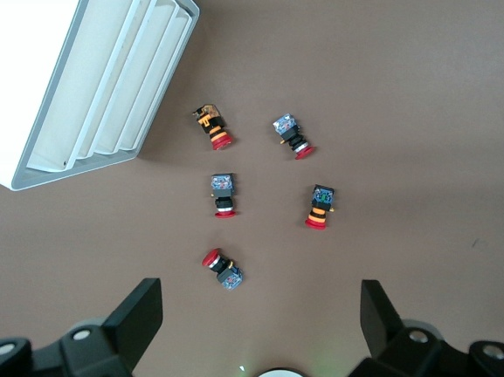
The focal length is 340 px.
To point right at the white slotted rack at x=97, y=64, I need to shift 20 centimetres to the left and 16 centimetres up.
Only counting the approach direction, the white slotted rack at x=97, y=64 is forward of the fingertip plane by 23 centimetres.
